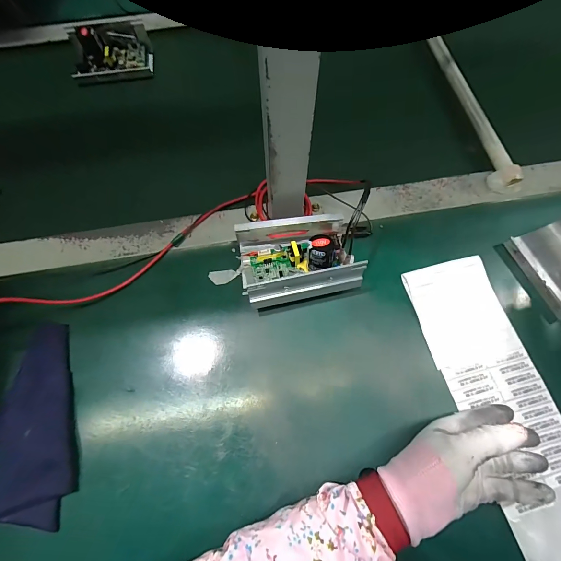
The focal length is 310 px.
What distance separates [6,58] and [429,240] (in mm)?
973

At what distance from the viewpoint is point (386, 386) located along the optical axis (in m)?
0.346

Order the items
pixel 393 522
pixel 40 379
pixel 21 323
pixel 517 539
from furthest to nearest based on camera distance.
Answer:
pixel 21 323 → pixel 40 379 → pixel 517 539 → pixel 393 522

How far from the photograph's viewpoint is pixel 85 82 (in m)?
0.539

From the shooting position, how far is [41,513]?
0.992ft

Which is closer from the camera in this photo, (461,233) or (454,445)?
(454,445)

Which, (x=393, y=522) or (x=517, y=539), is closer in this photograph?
(x=393, y=522)

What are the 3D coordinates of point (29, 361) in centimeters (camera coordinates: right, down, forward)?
(-29.0, 9.4, 35.7)

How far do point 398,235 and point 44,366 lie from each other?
45.6cm

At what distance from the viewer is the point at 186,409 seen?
13.32 inches

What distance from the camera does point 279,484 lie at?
1.026ft

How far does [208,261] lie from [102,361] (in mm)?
168

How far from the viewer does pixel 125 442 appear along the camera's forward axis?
0.324 m

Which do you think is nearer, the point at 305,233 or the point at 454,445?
the point at 454,445

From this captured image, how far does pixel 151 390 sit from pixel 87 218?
61.7 cm

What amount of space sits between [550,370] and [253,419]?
33.9 cm

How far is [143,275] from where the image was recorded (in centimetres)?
39.2

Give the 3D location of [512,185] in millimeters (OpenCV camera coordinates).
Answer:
(327, -134, 435)

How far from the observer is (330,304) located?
1.240 ft

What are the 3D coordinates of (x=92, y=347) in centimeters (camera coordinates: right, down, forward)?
(-22.0, 7.9, 36.1)

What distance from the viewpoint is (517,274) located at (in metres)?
0.386

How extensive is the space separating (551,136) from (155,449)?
161.0 cm

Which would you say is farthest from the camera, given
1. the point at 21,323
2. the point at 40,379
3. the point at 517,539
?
the point at 21,323
